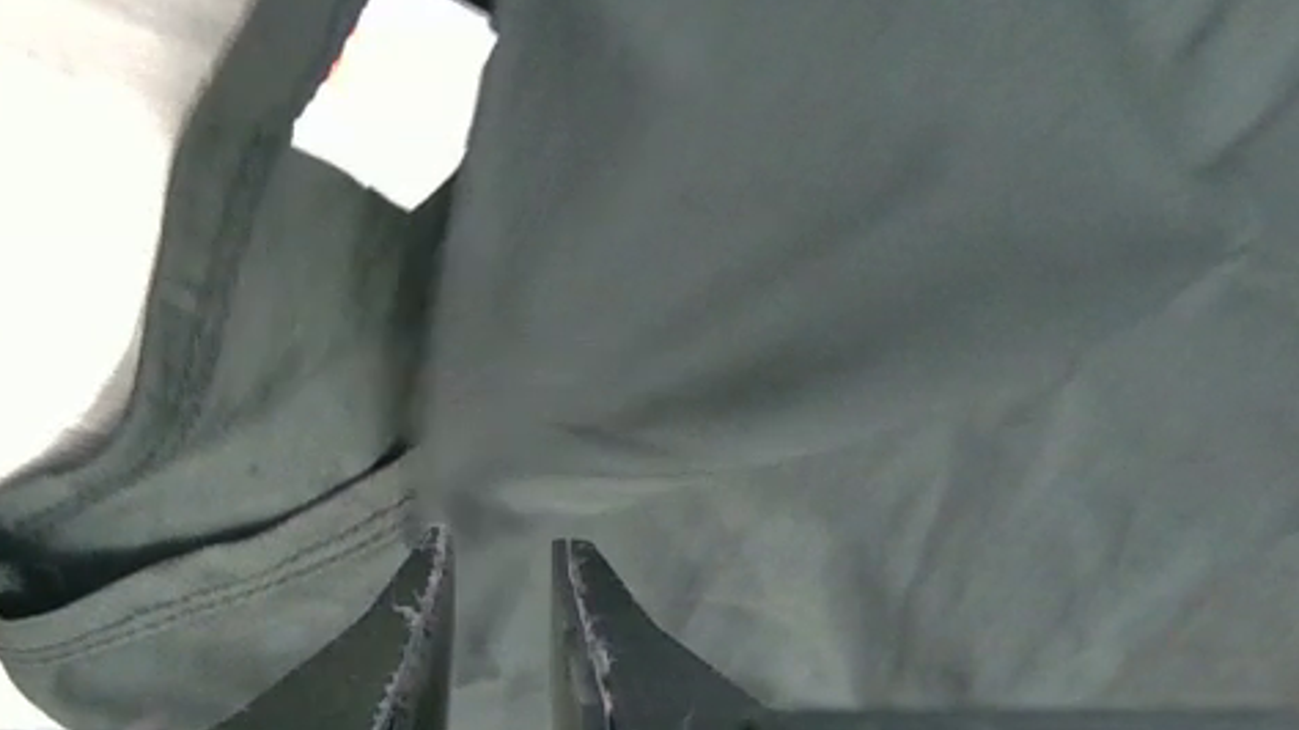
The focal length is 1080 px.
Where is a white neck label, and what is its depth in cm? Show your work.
Location: (399, 89)
Edge pixels: (357, 177), (457, 0)
Size in pixels = sqrt((457 - 357)^2 + (177 - 0)^2) = 203 px
True size ≈ 3.0 cm
Depth = focal length * true size / size in pixels = 1080 * 3.0 / 203 = 16.0 cm
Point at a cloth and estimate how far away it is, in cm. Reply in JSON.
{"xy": [888, 166], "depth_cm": 19.3}
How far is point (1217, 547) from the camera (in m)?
0.321
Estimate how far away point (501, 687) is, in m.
0.262
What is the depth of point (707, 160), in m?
0.181
